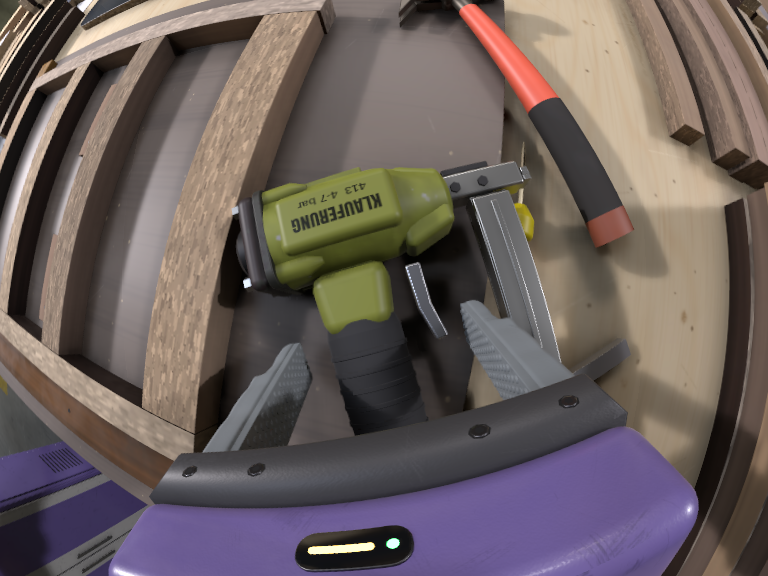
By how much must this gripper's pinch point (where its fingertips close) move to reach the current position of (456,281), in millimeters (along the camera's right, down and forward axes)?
(45, -35, 19)

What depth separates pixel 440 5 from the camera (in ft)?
0.728

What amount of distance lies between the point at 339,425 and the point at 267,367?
6.0cm

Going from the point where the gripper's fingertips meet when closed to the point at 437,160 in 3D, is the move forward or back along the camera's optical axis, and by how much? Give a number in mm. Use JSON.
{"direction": "forward", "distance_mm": 28}

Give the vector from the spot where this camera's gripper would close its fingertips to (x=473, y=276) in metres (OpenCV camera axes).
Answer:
(0.055, -0.038, 0.019)

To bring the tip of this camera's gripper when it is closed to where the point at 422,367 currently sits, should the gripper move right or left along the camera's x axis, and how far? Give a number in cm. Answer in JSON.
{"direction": "right", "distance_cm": 2.3}

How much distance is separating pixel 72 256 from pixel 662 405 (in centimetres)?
51.7

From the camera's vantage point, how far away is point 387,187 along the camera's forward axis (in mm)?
154

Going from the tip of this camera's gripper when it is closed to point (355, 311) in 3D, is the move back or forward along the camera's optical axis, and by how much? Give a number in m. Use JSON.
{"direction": "back", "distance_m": 0.023}

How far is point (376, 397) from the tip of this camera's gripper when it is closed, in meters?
0.037

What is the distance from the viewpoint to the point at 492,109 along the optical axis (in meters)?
0.213

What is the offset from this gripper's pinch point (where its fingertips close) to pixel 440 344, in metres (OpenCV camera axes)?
(0.034, 0.004, 0.016)

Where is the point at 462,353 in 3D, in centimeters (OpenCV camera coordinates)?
(4.8, 4.0, 19.7)

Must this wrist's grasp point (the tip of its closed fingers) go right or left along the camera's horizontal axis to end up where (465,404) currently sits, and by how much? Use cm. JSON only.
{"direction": "right", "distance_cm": 5.5}

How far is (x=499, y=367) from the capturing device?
0.381ft

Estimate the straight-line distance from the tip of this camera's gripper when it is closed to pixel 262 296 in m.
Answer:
0.089

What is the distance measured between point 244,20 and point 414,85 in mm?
173

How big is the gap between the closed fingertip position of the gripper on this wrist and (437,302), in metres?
0.044

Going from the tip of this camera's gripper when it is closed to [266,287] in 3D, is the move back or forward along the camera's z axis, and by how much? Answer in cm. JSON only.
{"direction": "back", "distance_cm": 2.0}

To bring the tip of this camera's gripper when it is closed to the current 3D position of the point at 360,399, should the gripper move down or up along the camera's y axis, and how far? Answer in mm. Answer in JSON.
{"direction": "down", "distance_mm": 23}
